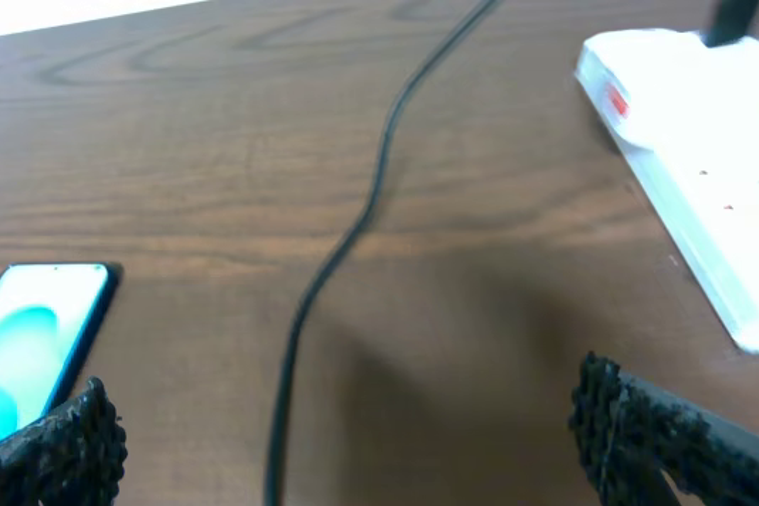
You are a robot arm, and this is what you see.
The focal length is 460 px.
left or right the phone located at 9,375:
left
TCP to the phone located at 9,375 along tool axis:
11 centimeters
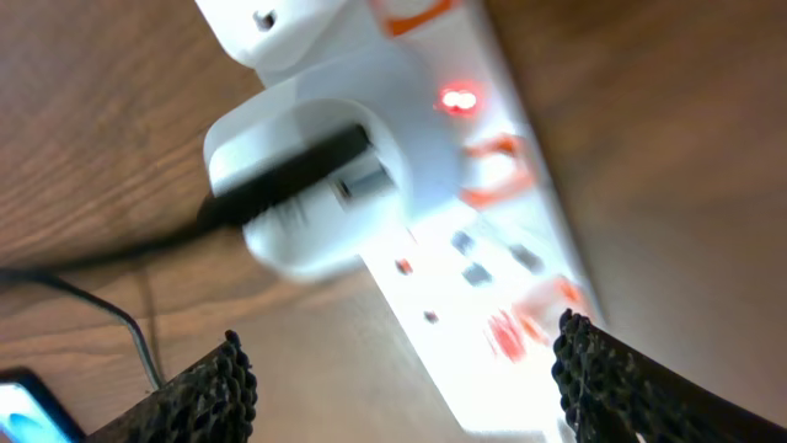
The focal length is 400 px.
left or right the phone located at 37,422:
left
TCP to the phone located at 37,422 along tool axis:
13 centimeters
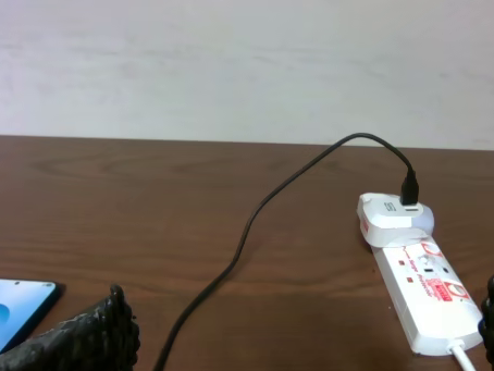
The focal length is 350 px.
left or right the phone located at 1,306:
left
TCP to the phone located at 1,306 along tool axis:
15 centimeters
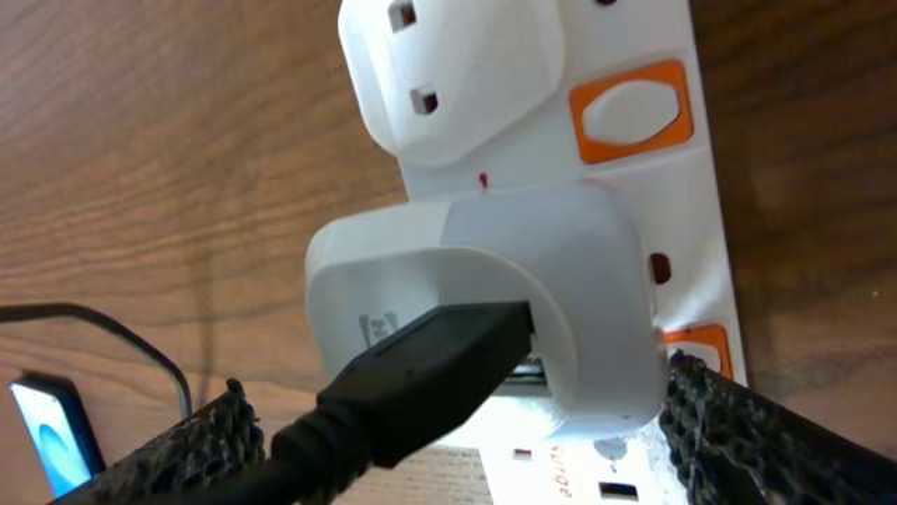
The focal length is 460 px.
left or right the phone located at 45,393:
left
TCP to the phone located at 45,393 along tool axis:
15 centimeters
